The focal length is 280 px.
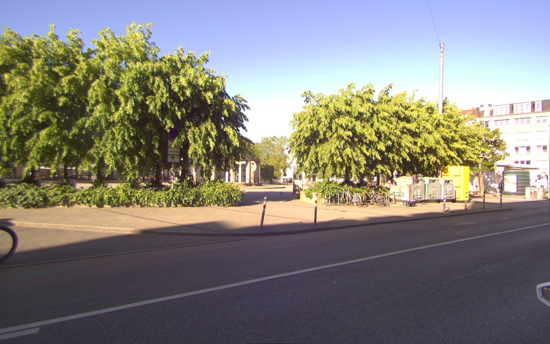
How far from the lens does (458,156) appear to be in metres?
20.8

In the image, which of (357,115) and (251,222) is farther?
(357,115)

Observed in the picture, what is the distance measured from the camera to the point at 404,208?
14127mm

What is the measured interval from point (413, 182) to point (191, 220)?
1341 centimetres

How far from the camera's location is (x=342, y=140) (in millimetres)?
16163

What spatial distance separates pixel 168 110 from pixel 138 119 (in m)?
1.37

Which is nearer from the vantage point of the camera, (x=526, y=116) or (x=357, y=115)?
(x=357, y=115)

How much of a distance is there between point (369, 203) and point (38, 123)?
53.9 feet

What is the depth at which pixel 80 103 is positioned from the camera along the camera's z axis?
12.3m

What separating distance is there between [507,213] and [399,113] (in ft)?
24.7

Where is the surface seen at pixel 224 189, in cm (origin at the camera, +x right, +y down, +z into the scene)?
(-262, 71, 1397)

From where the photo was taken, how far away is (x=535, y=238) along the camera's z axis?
720cm

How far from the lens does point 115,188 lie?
13062 mm

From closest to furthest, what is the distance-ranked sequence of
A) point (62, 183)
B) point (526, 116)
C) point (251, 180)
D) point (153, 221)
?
point (153, 221), point (62, 183), point (251, 180), point (526, 116)

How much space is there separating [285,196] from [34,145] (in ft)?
43.1

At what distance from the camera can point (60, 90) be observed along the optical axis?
1176 cm

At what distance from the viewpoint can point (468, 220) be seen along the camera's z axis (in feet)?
35.5

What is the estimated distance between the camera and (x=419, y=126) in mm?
18307

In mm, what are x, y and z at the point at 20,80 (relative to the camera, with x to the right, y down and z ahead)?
(-9782, -3411, 10765)

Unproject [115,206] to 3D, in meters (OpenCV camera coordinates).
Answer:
(-7.15, 1.38, 12.48)

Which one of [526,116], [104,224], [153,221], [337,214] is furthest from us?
[526,116]

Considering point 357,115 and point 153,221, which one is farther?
point 357,115

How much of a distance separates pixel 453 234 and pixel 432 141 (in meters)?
12.2
